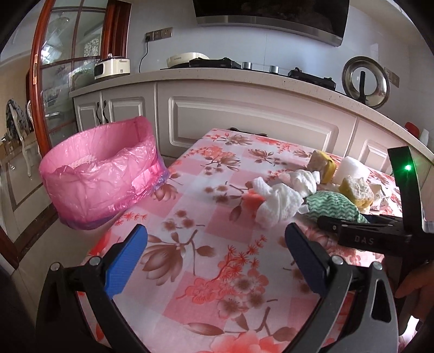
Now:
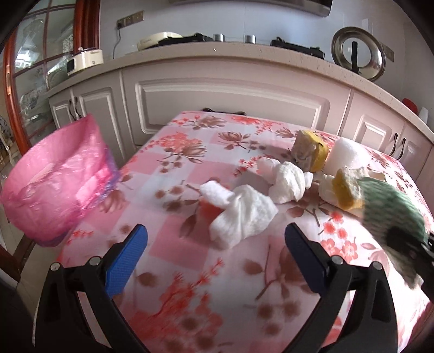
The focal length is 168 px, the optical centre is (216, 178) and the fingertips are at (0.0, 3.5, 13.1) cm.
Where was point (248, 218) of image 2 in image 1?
[284, 204]
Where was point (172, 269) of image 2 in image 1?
[226, 243]
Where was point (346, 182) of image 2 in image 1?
[349, 186]
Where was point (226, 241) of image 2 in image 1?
[269, 220]
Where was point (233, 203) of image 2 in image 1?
[273, 194]
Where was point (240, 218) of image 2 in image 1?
[279, 204]
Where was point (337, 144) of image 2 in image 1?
[343, 161]
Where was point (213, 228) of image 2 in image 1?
[260, 210]
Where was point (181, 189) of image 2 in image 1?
[225, 187]
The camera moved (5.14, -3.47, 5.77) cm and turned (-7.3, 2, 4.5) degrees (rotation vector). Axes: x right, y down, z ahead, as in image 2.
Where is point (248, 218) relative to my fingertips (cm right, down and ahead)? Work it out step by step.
Same point in image 1: (284, 204)
Lens distortion: small
Without the rotation = (284, 204) rotated by (7.3, -2, -4.5) degrees = (278, 177)
Parallax in y = 177 - 218 = -41 px
Pixels from centre = 177 - 178 = -1 px
Depth = (focal length × move down - pixels from centre × move ahead) / parallax = (168 × (-3.47) - (-1) × 5.77) / (-41) = (-582.96 - (-5.77)) / (-41) = -577.19 / (-41) = 14.1 cm
Right of the camera = (x - centre x) × depth / focal length = (248 - 216) × 14.1 / 168 = 2.7 cm
Down from the camera = (y - centre y) × depth / focal length = (218 - 178) × 14.1 / 168 = 3.4 cm
Offset = (right, down, depth) - fingertips = (2.7, 3.4, 14.1) - (0.0, 3.5, 13.1) = (2.7, -0.1, 1.0) cm
Is that point where the fingertips would close? maybe
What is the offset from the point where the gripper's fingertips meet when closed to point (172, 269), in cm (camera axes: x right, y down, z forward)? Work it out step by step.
Same point in image 1: (226, 243)
Lens distortion: too large to triangulate
Estimated depth ≈ 13.7 cm
Right of the camera ≈ -4.1 cm
Down from the camera ≈ 8.5 cm
Offset = (right, down, depth) - fingertips = (-4.1, 8.5, 13.7) - (0.0, 3.5, 13.1) = (-4.1, 5.0, 0.6) cm
Is that point where the fingertips would close? no
